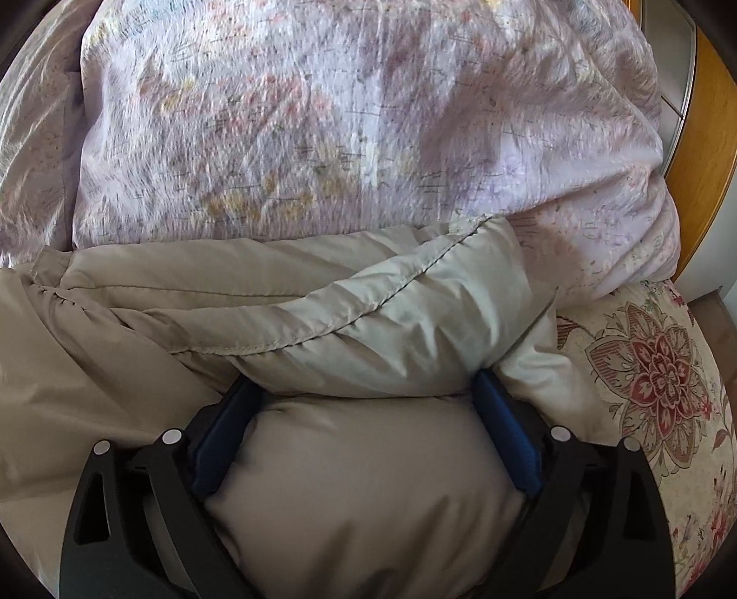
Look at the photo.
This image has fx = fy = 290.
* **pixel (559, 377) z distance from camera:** 3.3 inches
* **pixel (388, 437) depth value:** 3.5 inches
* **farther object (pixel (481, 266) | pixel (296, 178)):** pixel (296, 178)
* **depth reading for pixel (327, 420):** 3.7 inches
